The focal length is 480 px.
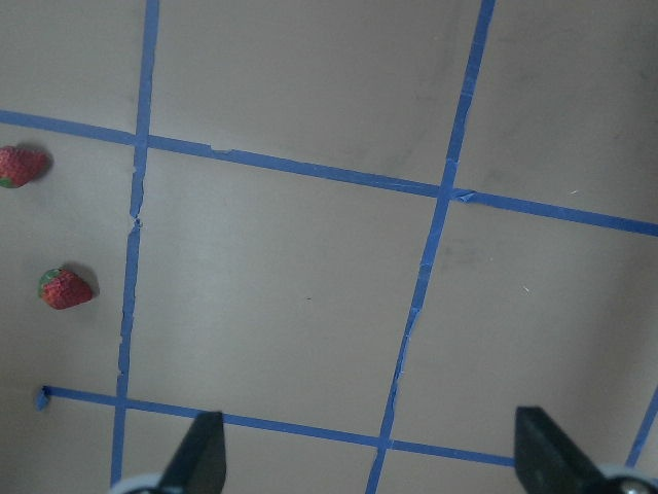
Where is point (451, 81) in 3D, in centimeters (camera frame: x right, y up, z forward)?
(9.1, 12.6, 36.0)

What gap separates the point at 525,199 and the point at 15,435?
501 millimetres

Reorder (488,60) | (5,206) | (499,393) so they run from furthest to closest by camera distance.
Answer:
(499,393)
(5,206)
(488,60)

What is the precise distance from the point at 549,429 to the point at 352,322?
0.938 ft

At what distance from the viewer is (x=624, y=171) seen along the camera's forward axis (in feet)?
1.23

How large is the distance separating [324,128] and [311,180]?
0.137ft

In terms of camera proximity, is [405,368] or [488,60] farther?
[405,368]

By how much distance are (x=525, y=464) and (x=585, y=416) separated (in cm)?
35.7

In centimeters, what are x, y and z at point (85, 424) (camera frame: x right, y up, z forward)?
(-22.5, -16.2, 43.8)

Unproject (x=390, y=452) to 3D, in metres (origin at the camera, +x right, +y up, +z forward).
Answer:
(0.056, -0.190, 0.445)

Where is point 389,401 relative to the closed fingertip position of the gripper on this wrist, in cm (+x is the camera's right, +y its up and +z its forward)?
(4.1, -8.0, 27.1)

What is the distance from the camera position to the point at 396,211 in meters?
0.39

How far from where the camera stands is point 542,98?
0.36 metres

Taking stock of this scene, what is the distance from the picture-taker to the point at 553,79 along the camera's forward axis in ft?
1.18

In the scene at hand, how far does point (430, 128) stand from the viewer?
1.209ft

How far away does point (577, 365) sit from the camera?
42.1cm

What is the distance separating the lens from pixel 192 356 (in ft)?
1.38

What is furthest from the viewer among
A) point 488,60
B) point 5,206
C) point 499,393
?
point 499,393

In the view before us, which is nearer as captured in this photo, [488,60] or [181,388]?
[488,60]

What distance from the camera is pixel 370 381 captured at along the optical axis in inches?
16.75

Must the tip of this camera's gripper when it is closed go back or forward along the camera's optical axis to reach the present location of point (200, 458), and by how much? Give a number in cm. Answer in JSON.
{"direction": "back", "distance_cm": 4.0}

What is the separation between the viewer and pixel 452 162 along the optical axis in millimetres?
375

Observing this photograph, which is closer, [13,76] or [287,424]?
[13,76]

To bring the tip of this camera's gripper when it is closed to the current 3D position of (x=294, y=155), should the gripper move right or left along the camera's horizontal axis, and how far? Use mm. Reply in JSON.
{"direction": "left", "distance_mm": 40}

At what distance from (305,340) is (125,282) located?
160 mm

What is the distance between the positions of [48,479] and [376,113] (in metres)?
0.45

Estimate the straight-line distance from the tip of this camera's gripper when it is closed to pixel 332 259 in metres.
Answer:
0.24
